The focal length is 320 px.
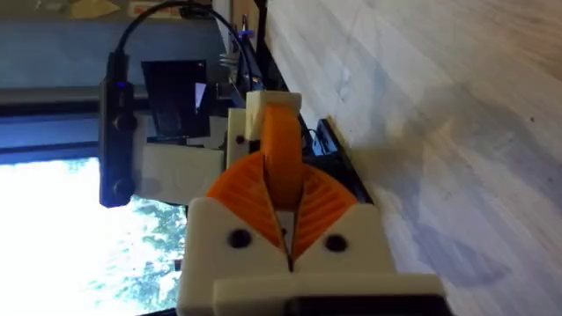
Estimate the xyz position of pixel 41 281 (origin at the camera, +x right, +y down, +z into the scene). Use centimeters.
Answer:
(-209.9, 108.5, 286.4)

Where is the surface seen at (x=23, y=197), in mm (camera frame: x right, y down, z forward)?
(-2507, 386, 3165)

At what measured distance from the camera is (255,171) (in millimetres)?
177

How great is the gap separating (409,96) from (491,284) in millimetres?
189

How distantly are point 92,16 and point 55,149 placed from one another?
1488 millimetres

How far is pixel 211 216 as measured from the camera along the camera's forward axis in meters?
0.151

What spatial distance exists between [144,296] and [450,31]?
332.0 centimetres

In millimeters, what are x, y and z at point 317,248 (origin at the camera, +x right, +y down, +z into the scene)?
(15, 37, 130)

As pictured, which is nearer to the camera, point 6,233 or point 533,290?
point 533,290

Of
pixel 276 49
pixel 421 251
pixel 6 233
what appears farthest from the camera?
pixel 6 233

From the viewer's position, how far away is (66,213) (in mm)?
3171

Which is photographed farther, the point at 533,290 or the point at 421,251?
the point at 421,251

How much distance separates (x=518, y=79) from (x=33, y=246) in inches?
148.54

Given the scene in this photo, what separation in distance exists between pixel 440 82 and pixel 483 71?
4.5 cm

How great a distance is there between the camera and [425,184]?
1.071ft

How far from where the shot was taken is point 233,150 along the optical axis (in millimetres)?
292

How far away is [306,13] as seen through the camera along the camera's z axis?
584 mm

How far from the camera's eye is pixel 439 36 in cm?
29.1

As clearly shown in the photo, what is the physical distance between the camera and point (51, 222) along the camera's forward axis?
3.106 metres

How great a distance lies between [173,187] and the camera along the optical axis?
31.5cm

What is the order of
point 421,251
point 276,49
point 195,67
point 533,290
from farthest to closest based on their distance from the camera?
point 195,67, point 276,49, point 421,251, point 533,290

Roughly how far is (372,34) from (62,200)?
3.681 m

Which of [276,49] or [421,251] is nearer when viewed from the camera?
[421,251]
